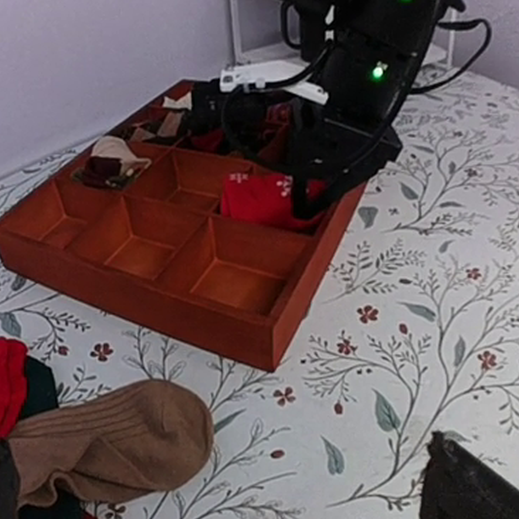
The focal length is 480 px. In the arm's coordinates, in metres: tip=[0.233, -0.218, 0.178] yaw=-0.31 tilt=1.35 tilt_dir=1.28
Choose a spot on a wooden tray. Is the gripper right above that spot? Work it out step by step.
Wooden tray: at (149, 253)
Spot straight below the gripper: below the image
Gap right in the image ≈ -0.070 m
Gap up in the image ≈ 0.272 m
Image right, in the arm's axes = (cos(yaw), sin(yaw)) = (cos(-0.31), sin(-0.31)) = (0.952, -0.305)
Image up, in the arm's axes = (-sin(yaw), cos(yaw)) = (0.305, 0.952)
Move = gap right · image right + gap up · image up = -0.070 · (0.952, -0.305) + 0.272 · (0.305, 0.952) = (0.016, 0.280) m
Goal = tip + move = (0.233, -0.218) + (0.016, 0.280) = (0.249, 0.062) m
Length of the move = √(0.016² + 0.280²) = 0.280 m
Lined up (within 0.02 m)? 0.280 ≥ 0.02, so no
